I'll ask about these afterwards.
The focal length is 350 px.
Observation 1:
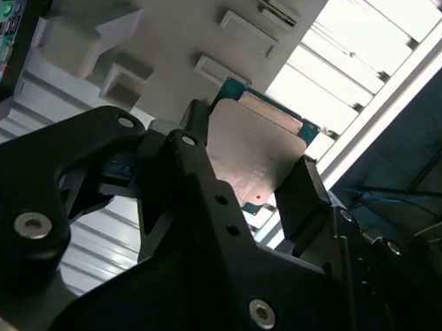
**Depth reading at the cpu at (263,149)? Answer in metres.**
0.14 meters

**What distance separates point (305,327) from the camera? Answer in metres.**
0.07 meters

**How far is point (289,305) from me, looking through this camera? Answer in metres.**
0.07 meters

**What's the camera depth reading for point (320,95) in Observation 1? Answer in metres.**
0.37 meters

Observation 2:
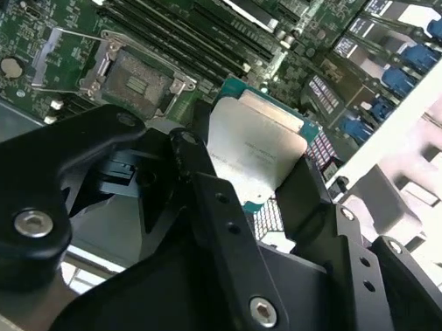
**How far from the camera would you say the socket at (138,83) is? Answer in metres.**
0.36 meters

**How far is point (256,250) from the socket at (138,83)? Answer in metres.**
0.31 meters

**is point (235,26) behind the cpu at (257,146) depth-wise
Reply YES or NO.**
YES

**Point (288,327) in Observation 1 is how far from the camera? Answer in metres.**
0.06 meters

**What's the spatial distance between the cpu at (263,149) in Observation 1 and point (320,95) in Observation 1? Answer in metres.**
0.25 meters

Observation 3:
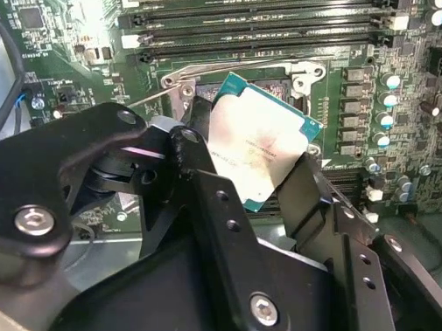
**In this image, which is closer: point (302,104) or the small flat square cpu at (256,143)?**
The small flat square cpu at (256,143)

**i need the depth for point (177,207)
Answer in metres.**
0.09 meters

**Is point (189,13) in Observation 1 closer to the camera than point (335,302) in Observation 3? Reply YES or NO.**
NO

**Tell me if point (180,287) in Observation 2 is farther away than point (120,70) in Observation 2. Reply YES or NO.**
NO

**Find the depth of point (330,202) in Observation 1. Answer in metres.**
0.13 meters

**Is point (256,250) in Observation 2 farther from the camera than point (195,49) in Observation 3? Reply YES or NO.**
NO

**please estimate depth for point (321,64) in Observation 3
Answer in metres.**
0.21 meters

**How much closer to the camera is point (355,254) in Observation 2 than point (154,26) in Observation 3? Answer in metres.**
0.11 meters

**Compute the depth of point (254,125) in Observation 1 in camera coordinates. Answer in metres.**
0.14 meters

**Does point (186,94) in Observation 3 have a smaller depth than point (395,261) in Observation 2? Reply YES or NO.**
NO

